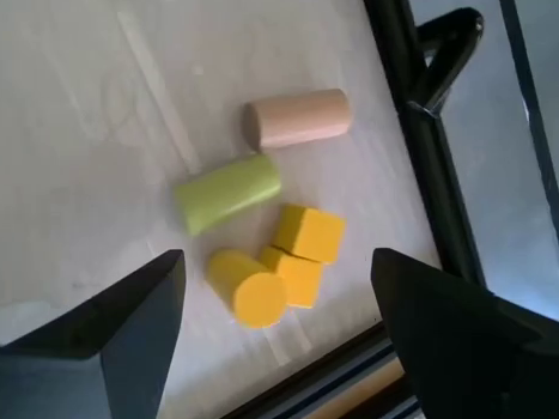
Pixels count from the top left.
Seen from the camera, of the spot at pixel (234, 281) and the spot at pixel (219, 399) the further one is the spot at pixel (219, 399).
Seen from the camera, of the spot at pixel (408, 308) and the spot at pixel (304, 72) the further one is the spot at pixel (304, 72).
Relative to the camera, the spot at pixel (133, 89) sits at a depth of 22.2cm.
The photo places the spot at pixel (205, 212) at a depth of 21.7cm.
